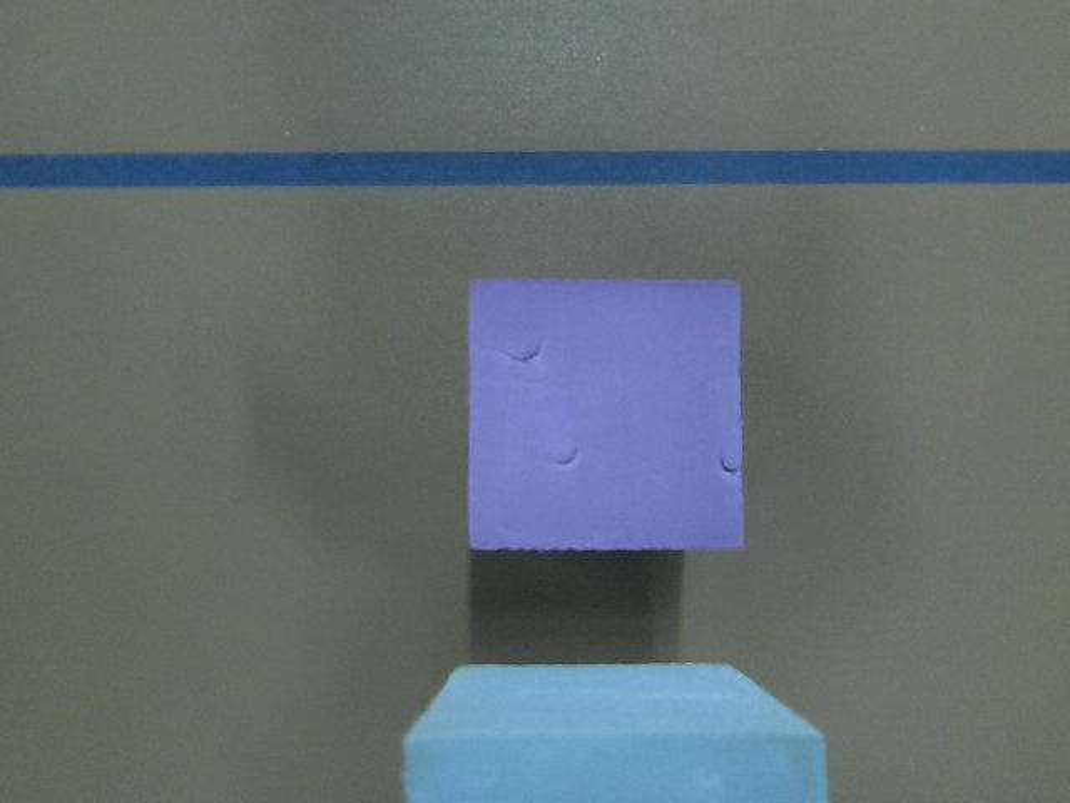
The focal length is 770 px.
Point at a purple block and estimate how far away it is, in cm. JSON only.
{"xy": [607, 425], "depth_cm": 17.1}
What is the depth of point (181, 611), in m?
0.230
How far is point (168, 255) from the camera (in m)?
0.230
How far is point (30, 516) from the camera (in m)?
0.229
